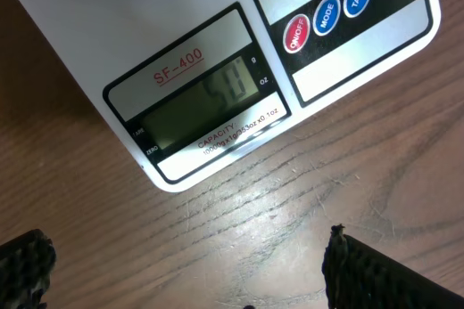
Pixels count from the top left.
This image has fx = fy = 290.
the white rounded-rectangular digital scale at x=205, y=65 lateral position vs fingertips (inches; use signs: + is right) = 0.3
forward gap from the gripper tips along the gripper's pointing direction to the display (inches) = 2.2
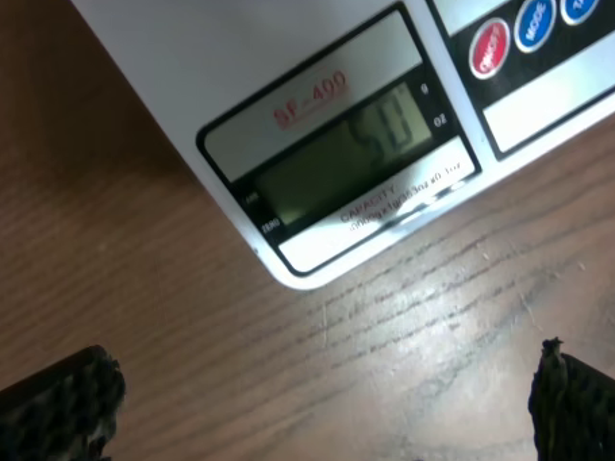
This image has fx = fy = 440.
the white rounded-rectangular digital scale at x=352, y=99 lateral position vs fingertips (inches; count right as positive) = 0.3
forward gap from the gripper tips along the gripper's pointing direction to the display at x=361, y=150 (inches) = 2.2
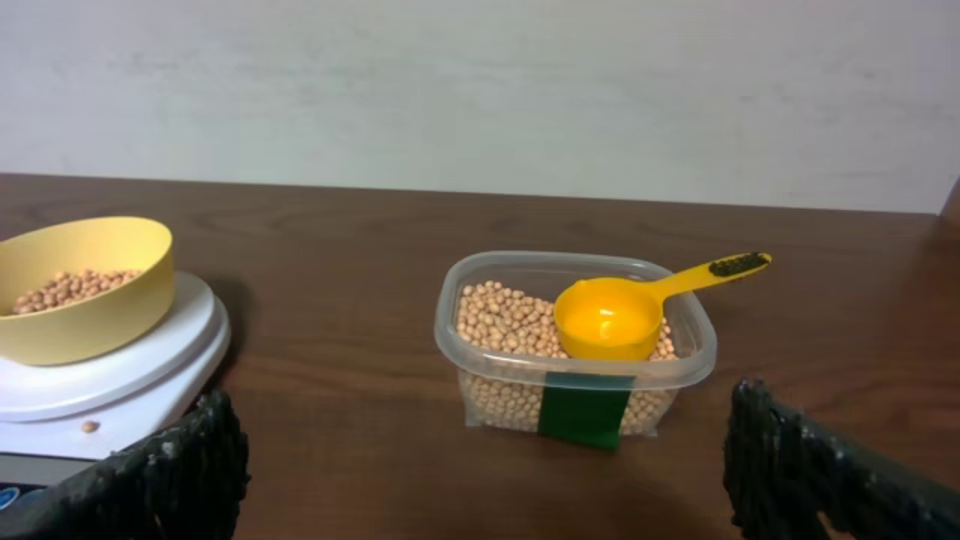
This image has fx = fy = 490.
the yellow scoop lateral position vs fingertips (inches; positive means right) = 3.1
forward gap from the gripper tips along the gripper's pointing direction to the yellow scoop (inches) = 7.3
